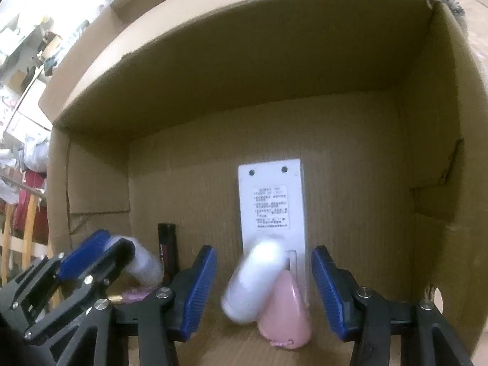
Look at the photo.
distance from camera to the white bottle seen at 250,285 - 13 centimeters.
